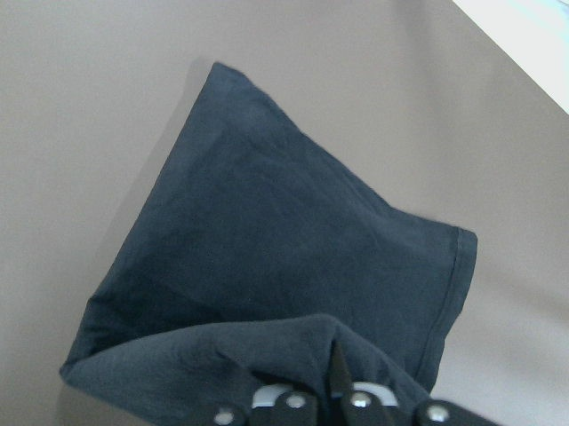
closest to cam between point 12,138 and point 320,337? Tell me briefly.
Point 320,337 sits closer.

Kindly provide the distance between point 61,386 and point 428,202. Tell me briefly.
Roughly 36.6 cm in a straight line.

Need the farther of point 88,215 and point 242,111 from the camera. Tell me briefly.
Looks like point 242,111.

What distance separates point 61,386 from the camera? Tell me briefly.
Roughly 24.9 cm from the viewpoint.

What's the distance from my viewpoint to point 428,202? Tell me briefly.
Point 428,202 sits about 44.3 cm away.

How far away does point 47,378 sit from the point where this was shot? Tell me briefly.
24.6 cm, roughly.

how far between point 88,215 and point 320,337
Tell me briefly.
About 19.9 cm apart.

